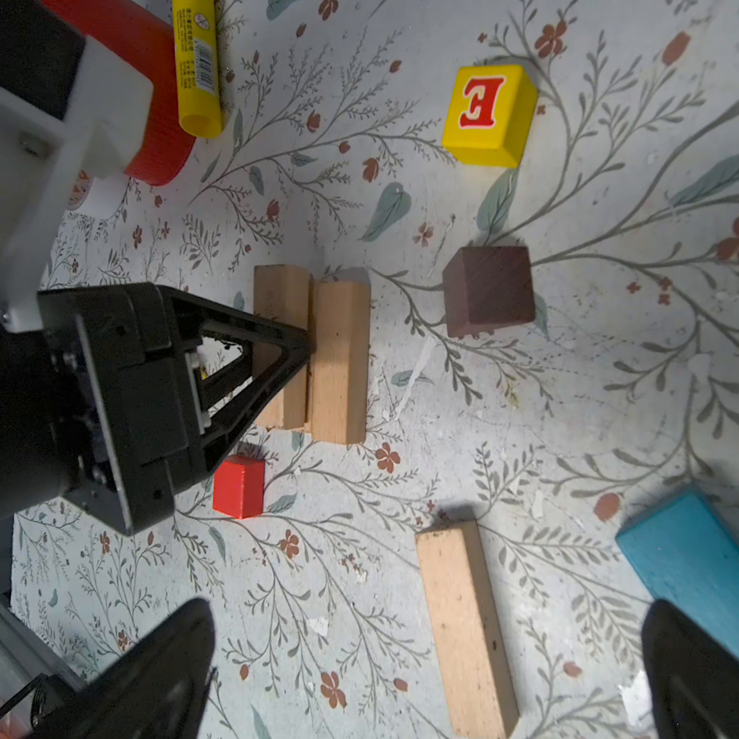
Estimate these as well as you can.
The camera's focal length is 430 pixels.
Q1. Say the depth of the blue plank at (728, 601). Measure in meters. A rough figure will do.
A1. 0.13

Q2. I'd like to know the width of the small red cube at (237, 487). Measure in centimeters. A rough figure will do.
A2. 3

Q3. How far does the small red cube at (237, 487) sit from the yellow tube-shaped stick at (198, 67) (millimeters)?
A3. 251

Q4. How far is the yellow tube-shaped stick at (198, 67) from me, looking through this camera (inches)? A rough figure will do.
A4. 11

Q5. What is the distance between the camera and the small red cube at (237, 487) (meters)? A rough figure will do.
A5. 0.25

